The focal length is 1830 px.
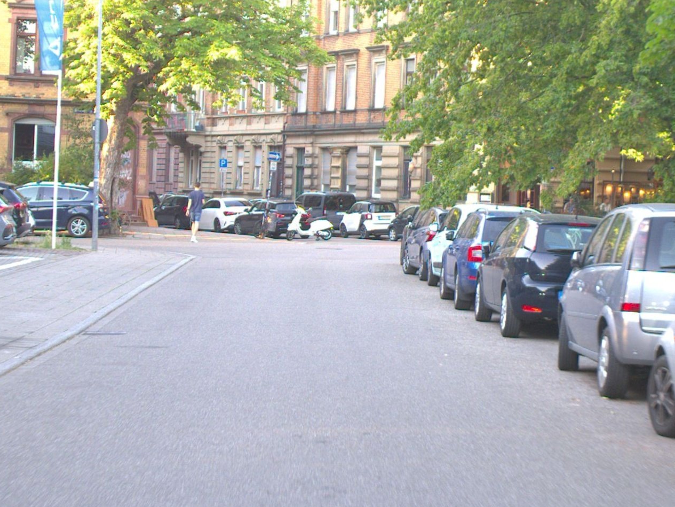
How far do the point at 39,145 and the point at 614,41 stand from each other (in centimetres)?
4669

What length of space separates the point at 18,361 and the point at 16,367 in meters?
0.32

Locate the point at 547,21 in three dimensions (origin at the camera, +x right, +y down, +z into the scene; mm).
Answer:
(3932, -4299, 34204)

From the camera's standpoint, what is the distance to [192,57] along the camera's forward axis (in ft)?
186

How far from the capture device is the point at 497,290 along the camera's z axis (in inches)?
964

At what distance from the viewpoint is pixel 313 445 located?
11268 millimetres

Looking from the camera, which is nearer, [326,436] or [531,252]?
[326,436]

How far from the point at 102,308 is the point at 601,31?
12.5 metres

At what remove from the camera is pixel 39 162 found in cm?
6207

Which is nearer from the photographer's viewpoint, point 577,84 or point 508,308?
point 508,308

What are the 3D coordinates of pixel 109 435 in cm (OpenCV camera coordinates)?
(-145, 115, 1162)

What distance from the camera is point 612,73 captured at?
3437 centimetres

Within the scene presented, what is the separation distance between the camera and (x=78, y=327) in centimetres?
2129

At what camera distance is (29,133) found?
68303 millimetres

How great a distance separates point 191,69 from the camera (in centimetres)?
5686

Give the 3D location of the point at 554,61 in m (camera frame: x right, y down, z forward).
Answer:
(3.84, -3.38, 32.38)

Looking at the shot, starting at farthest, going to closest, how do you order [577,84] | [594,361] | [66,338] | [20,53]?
[20,53] → [577,84] → [66,338] → [594,361]

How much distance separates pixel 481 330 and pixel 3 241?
695 inches

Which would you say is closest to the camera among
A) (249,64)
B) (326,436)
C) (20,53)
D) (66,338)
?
(326,436)

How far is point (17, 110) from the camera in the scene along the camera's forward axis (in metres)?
68.2

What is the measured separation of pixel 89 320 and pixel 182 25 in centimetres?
3626

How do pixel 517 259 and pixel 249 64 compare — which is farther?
pixel 249 64

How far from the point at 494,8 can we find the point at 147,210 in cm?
2847
